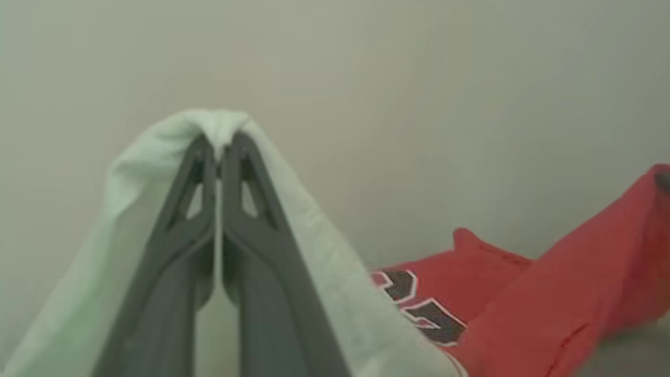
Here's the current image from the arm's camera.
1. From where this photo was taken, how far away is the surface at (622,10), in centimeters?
I'd say 63.5 cm.
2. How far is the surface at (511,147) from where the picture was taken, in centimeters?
It's roughly 59.9 cm from the lens.
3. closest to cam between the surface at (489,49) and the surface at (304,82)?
I'd say the surface at (304,82).
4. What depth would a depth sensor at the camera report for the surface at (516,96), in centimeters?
Looks like 57.7 cm.
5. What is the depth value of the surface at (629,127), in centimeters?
I'd say 71.4 cm.
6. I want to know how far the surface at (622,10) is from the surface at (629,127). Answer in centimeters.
Somewhere around 15.0 cm.
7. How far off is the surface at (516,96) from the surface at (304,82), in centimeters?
Approximately 25.7 cm.
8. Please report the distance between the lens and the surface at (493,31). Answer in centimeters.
Looks like 53.0 cm.
